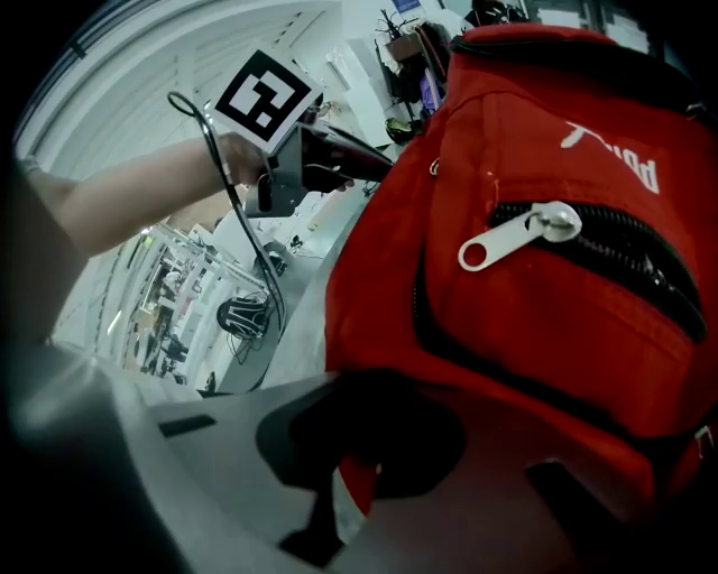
Operator: Next: point (x=274, y=167) or point (x=402, y=145), which is closer to the camera?
Robot: point (x=274, y=167)
Operator: For point (x=395, y=145) and point (x=342, y=221), which is farther from the camera?
Robot: point (x=395, y=145)
Operator: Tell me how far into the scene point (x=293, y=228) sits, measured from the camera.
Robot: 2.74 metres
Operator: how far away is point (x=274, y=167) from point (x=395, y=145)
Robot: 2.76 metres
